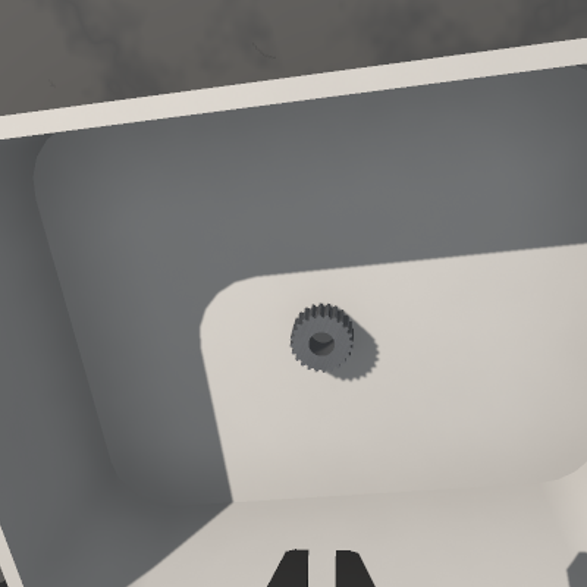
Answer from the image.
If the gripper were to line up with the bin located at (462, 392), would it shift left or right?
right
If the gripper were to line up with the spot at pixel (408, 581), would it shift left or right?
right
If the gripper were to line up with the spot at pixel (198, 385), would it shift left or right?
left
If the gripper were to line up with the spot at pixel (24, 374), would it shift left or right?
left
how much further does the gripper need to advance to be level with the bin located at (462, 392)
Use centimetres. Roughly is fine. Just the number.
14
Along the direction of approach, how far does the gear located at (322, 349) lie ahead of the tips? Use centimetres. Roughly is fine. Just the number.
14
